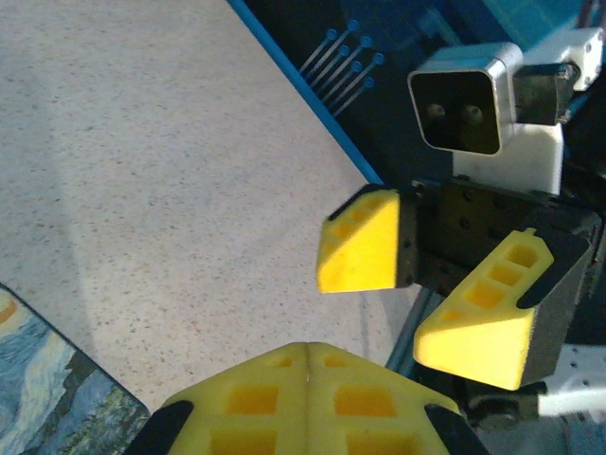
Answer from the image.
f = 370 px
> the box at pixel (57, 399) vs point (553, 222), which is further away
the box at pixel (57, 399)
> What's the distance between point (501, 116) and the box at pixel (57, 399)?
about 25.6 cm
> What's the spatial distance between point (361, 350) and point (494, 90)?
about 37.7 cm
> From the camera, how far is point (361, 350)?
about 46.0 cm
